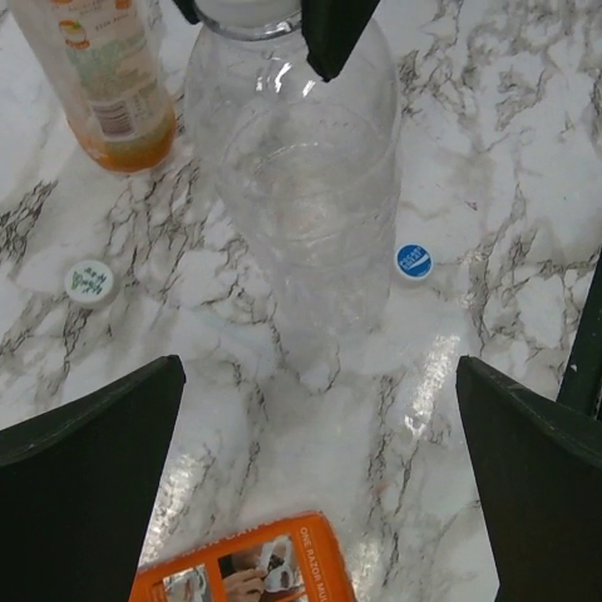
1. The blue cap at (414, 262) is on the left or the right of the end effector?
The blue cap at (414, 262)? right.
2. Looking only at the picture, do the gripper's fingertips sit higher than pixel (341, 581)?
Yes.
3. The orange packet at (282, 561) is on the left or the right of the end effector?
The orange packet at (282, 561)? left.
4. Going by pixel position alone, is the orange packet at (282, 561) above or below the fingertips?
In the image, the orange packet at (282, 561) is below the fingertips.
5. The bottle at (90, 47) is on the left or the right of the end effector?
The bottle at (90, 47)? left.
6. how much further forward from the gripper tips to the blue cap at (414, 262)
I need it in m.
Looks like 0.161 m.
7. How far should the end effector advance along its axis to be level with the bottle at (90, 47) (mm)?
I'd say 168 mm.
